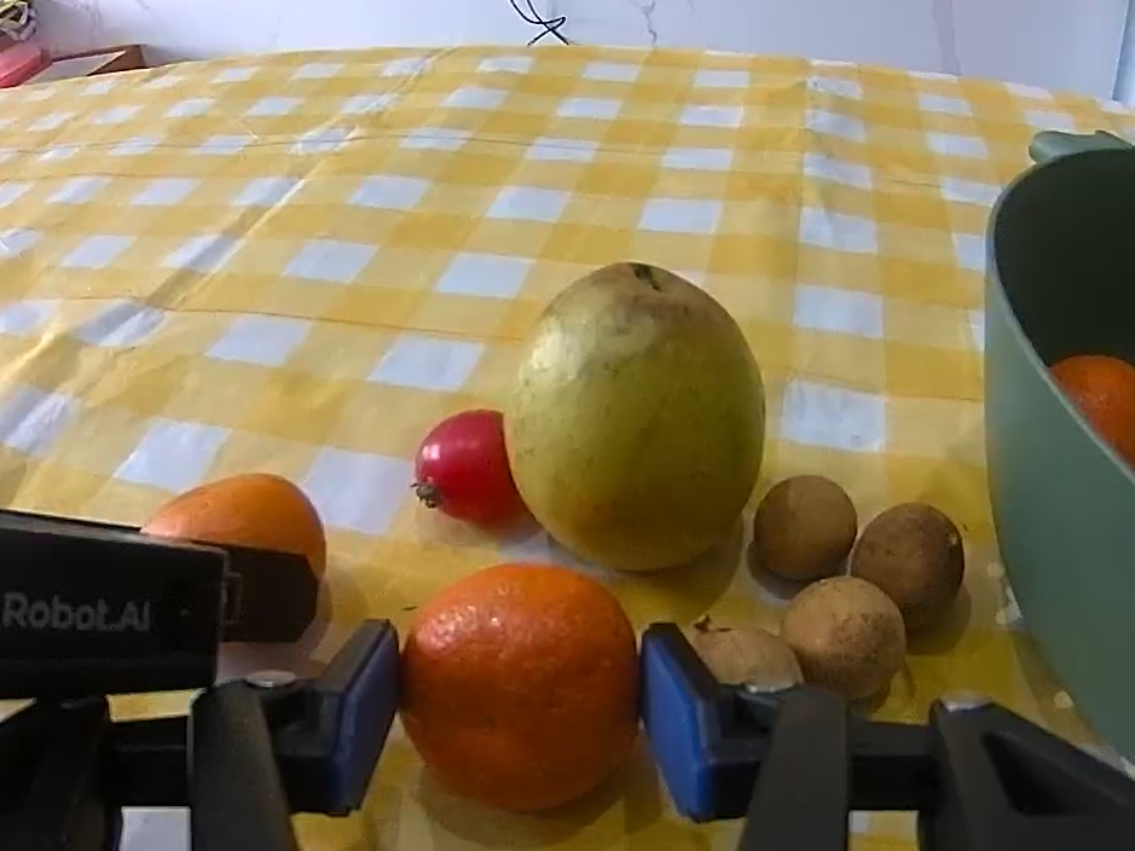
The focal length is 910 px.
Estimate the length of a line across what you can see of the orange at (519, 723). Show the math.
Physical span ~ 4.0 cm
Endpoints: (519, 565), (519, 810)
Span in the image = 810 - 565 = 245 px
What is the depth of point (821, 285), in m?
0.303
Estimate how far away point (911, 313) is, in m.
0.287
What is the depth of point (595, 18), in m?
1.599
